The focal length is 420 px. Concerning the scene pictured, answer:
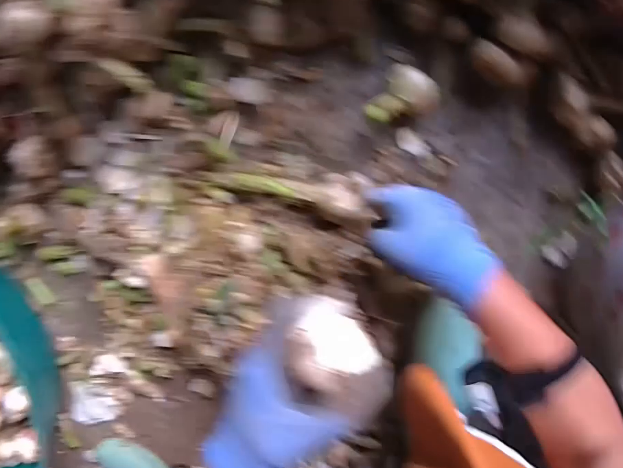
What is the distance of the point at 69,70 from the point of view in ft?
1.21

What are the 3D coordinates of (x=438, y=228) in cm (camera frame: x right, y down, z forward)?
(11.2, -0.7, 35.8)

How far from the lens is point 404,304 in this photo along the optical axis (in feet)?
1.59

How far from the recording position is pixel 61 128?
0.42 metres

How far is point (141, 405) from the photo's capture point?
0.58m

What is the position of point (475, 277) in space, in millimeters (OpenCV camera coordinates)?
(141, 32, 337)

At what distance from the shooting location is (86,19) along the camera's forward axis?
0.962 ft

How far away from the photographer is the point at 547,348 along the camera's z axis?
0.965 ft

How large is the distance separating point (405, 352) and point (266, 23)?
41.1 centimetres

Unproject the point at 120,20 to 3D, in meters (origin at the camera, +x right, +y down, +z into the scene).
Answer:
(-0.163, -0.210, 0.332)

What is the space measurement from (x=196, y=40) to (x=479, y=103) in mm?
335

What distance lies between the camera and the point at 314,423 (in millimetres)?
238

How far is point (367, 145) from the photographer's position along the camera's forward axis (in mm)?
502

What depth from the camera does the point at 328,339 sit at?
9.74 inches
